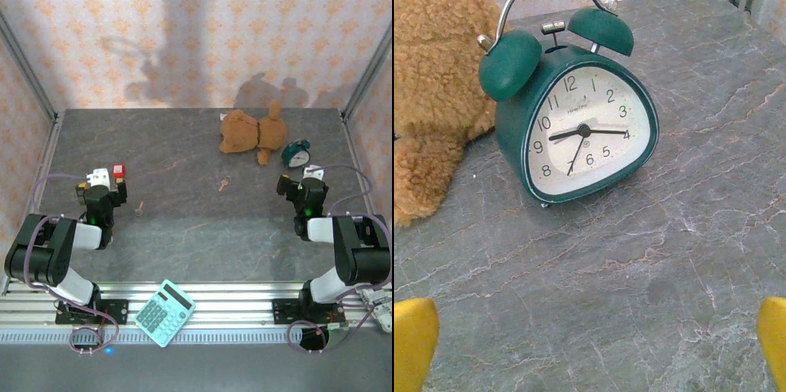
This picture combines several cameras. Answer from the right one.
By how much should the gripper move forward to bring its tips level with the green alarm clock at pixel [577, 122]? Give it in centimetres. Round it. Say it as you would aloud.
=> ten centimetres
How far from the tips of my gripper is the brown teddy bear at pixel [406, 90]? Give it in centimetres. Round it. Say it as you would aloud.
=> nineteen centimetres
Tell me the sideways distance I'd have to cover to line up with the green alarm clock at pixel [577, 122]. Give it in centimetres. Round it. Say it as you would aloud.
=> one centimetre to the left
In the picture from the camera on the wrist, what's the up/down difference between the green alarm clock at pixel [577, 122] and the gripper's direction line? Give it in centimetres. Round it. Say it as you would aloud.
=> three centimetres up
